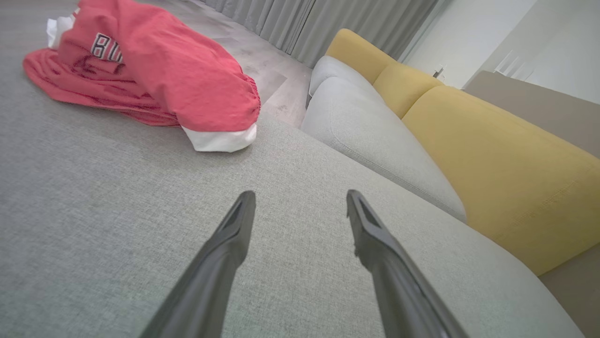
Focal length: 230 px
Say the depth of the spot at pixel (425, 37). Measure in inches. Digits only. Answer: 106.3
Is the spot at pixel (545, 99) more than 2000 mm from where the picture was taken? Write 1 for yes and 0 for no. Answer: 0
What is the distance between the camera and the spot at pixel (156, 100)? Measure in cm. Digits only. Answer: 20.4
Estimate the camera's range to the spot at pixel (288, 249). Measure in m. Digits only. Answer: 0.199
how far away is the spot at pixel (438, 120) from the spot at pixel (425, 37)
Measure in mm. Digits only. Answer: 2179
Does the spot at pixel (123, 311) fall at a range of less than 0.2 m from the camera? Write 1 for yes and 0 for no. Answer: 1
